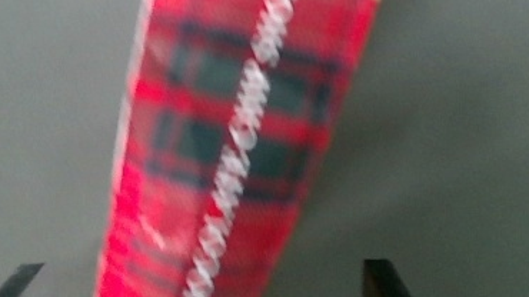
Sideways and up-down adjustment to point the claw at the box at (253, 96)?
0.014 metres to the right, then 0.059 metres up.

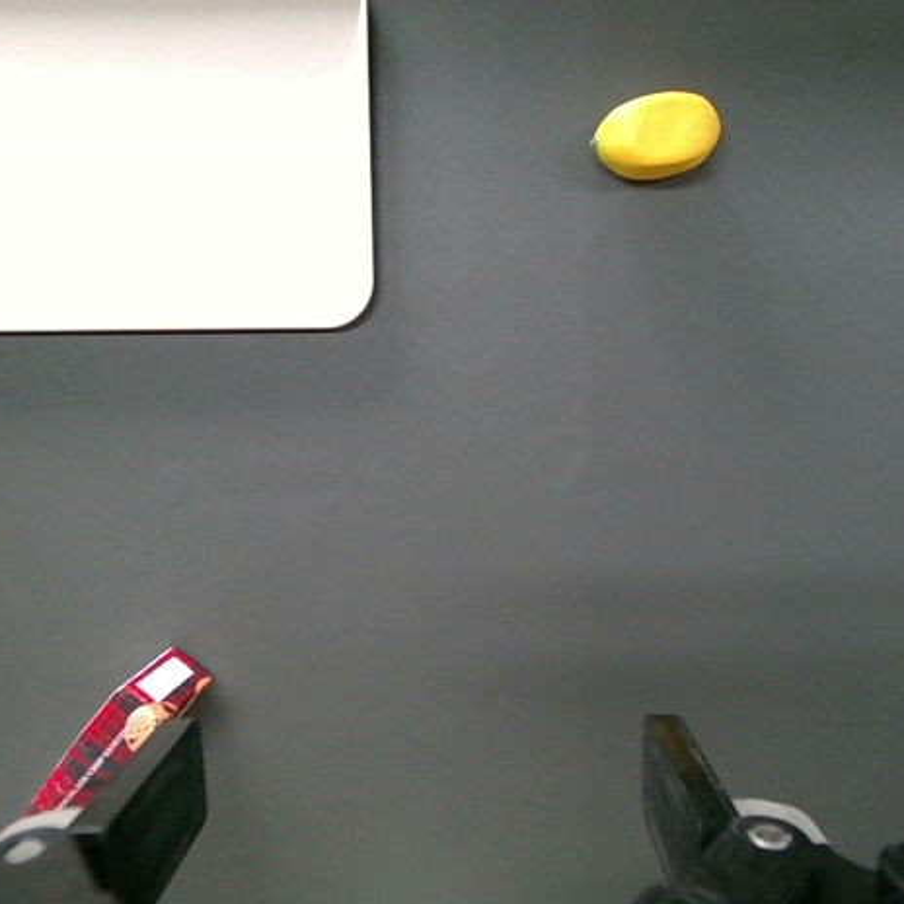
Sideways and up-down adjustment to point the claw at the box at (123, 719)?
0.229 metres to the left, then 0.174 metres down.

